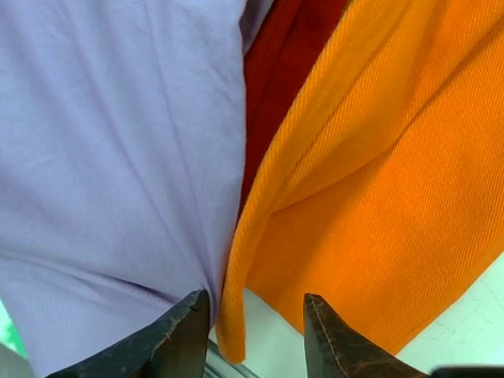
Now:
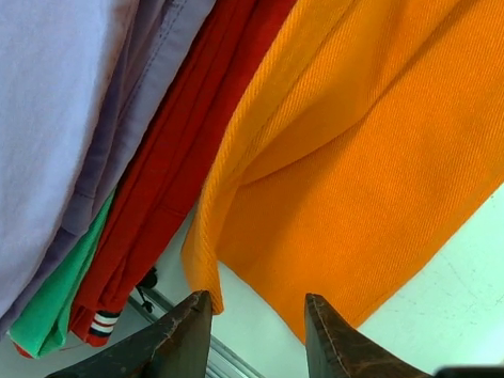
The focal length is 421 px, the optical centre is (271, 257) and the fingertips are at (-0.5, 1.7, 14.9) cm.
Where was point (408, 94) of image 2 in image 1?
[443, 115]
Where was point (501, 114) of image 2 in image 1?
out of view
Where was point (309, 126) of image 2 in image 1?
[341, 156]
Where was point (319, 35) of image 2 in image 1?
[355, 67]
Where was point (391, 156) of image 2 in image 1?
[426, 179]
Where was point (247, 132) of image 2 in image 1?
[281, 172]
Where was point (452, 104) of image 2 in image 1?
[490, 125]
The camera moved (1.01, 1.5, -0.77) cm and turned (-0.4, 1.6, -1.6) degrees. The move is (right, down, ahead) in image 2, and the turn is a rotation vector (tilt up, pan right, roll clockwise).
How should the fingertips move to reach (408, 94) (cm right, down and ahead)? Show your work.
Match in image 1: (443, 115)
Lens distortion: small
With the camera's turn undone = (443, 115) rotated by (0.4, -1.6, 1.6) degrees = (434, 118)
Disparity in x = 434 - 408 = 26 px
Pixels from centre = 434 - 271 = 163 px
Depth = (focal length * move right - pixels from centre * move ahead) / disparity = (421 * 1.01 - 163 * (-0.77)) / 26 = (425.21 - (-125.51)) / 26 = 550.72 / 26 = 21.2 cm
Right of the camera = (x - centre x) * depth / focal length = (408 - 271) * 21.2 / 421 = 6.9 cm
Down from the camera = (y - centre y) * depth / focal length = (94 - 257) * 21.2 / 421 = -8.2 cm
Offset = (right, down, depth) - fingertips = (6.9, -8.2, 21.2) - (-0.5, 1.7, 14.9) = (7.4, -9.9, 6.3) cm
If I closed now, would that point be between the fingertips? no
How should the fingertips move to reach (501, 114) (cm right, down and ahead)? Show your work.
Match in image 1: out of view, so can't triangulate
Depth ~ 19.3 cm
Right of the camera ~ 10.7 cm
Down from the camera ~ -6.6 cm
Offset = (right, down, depth) - fingertips = (10.7, -6.6, 19.3) - (-0.5, 1.7, 14.9) = (11.2, -8.3, 4.4) cm
If I closed now, would that point be between the fingertips? no
